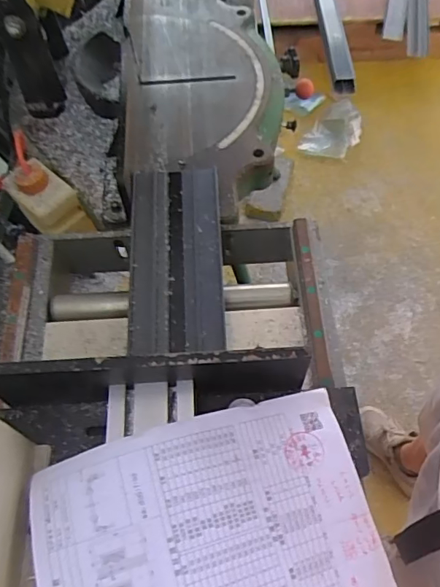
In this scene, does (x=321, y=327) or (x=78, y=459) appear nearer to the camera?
(x=78, y=459)

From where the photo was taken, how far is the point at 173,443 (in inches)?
17.31

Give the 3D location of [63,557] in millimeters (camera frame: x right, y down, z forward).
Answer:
(-127, 214, 394)

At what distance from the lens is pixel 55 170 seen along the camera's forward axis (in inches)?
28.60

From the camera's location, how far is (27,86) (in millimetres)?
758

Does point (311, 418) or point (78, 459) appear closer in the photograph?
point (78, 459)

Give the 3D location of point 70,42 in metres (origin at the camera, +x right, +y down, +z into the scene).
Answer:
(-0.245, -0.410, 0.883)

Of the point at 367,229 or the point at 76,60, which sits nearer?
the point at 76,60

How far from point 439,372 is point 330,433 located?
103.4 cm

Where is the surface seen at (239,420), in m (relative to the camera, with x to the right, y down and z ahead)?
(0.019, 0.121, 0.464)

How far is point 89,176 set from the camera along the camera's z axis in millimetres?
725

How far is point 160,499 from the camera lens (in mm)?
412

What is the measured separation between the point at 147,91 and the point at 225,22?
0.724ft

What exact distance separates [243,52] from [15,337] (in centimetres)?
59.4

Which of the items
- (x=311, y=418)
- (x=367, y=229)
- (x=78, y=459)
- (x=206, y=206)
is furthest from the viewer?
(x=367, y=229)

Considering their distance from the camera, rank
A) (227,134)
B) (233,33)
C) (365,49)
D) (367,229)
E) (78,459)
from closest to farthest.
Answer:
(78,459) → (227,134) → (233,33) → (367,229) → (365,49)

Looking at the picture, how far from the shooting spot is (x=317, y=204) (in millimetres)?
1742

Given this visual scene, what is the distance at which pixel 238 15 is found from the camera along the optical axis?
2.970 ft

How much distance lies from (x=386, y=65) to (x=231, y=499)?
2.005 m

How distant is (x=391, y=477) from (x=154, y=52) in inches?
42.57

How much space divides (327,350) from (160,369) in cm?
21.8

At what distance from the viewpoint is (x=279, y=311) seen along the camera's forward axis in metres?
0.608

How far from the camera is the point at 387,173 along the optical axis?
1769 mm
